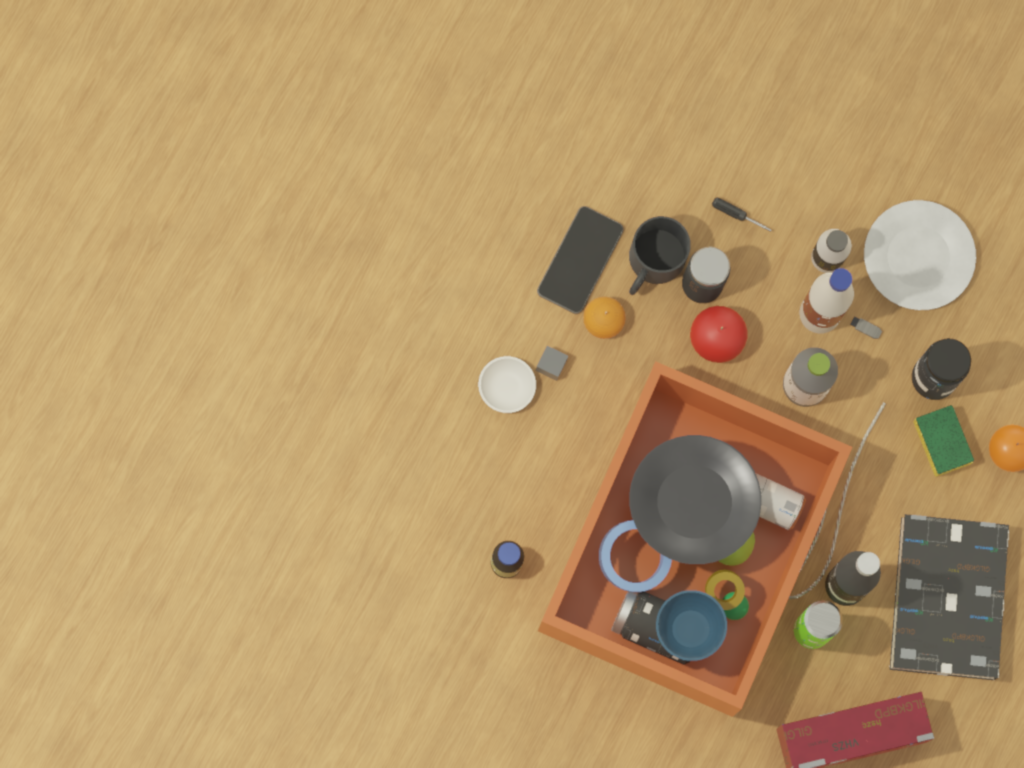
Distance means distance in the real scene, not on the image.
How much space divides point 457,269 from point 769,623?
68.8 centimetres

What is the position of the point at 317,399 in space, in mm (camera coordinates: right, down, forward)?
(-277, 22, 5038)

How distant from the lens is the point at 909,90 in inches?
203.08

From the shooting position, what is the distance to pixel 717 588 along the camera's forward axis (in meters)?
5.009

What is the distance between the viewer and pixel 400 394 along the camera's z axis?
16.550 feet

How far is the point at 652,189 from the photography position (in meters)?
5.115

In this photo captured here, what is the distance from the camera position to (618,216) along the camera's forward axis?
5106 millimetres

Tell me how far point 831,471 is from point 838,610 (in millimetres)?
197

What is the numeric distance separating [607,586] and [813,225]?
60.8cm

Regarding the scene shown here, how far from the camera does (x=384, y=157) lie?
16.757ft

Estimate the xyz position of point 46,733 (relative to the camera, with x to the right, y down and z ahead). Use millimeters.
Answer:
(-650, 488, 4935)

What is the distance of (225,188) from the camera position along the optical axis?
5.089m

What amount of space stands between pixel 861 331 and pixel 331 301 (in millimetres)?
763

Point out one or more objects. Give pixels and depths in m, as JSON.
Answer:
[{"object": "mug", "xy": [658, 251], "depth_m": 5.094}, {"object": "jar", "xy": [706, 275], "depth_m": 4.968}]

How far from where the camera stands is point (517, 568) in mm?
4935
